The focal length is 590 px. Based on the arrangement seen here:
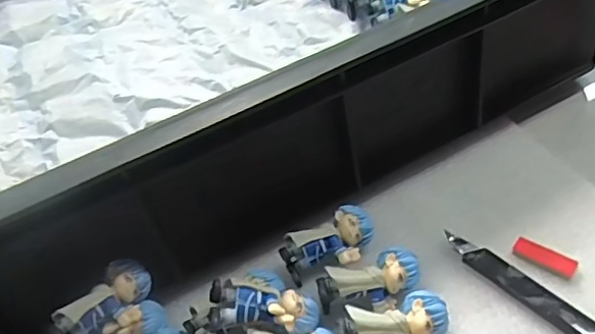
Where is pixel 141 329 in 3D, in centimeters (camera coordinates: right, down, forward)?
(-9.2, 9.6, 34.7)

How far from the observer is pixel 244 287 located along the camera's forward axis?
33.0 centimetres

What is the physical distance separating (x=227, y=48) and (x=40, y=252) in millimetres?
200

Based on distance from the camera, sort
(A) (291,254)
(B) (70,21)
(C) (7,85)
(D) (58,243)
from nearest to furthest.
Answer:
(D) (58,243) < (A) (291,254) < (C) (7,85) < (B) (70,21)

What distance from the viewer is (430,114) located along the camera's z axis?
41.9 cm

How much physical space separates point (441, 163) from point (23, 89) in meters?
0.330

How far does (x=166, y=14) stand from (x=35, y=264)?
250mm

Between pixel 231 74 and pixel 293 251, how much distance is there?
13.9 centimetres

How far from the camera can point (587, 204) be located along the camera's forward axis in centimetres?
38.4

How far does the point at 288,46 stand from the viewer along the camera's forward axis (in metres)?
0.457

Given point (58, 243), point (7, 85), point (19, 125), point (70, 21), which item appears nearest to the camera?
point (58, 243)

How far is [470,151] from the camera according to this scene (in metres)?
0.432

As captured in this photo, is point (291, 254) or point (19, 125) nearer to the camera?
point (291, 254)

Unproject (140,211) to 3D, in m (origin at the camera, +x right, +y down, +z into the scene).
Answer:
(-0.089, 0.025, 0.334)

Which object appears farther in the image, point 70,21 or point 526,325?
point 70,21

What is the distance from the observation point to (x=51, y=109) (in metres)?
0.430

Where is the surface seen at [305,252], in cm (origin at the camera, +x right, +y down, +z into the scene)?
(0.5, 5.3, 36.8)

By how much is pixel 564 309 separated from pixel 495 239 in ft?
0.195

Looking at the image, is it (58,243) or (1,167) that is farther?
(1,167)

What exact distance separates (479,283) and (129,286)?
0.688ft

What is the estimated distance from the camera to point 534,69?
438 millimetres

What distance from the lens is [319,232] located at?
0.371m

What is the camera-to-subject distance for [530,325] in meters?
0.335
